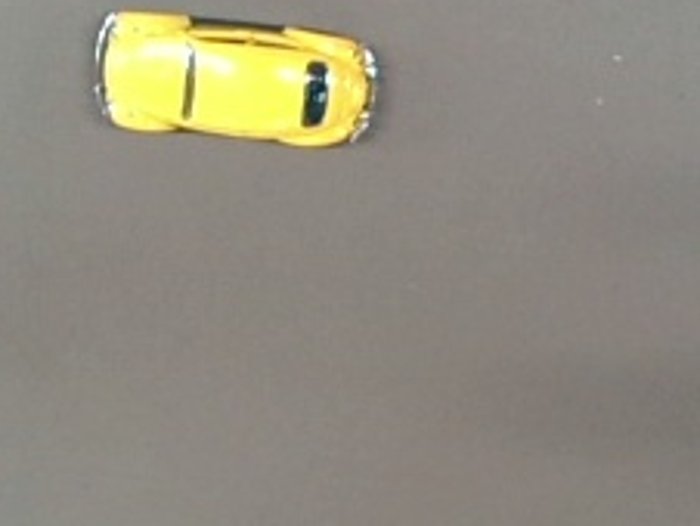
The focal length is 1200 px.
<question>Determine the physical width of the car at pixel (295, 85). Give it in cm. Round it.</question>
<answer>4 centimeters</answer>
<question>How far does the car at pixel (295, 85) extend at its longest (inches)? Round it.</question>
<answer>Roughly 4 inches at its longest.</answer>
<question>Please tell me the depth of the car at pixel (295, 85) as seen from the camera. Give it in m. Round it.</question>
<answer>It's 0.46 meters away.</answer>
